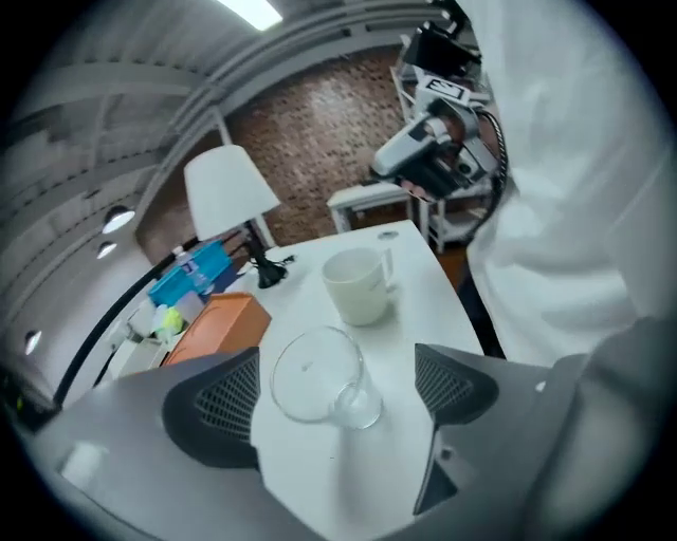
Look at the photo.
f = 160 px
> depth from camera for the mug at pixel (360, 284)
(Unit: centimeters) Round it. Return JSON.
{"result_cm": 19}
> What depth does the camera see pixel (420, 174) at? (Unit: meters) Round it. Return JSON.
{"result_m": 0.17}
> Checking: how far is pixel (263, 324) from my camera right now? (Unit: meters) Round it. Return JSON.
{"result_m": 0.29}
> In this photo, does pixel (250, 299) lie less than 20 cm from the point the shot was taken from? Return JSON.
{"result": false}
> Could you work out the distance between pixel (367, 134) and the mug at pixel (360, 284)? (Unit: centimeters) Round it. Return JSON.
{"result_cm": 204}
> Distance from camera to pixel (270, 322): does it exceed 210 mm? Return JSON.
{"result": true}
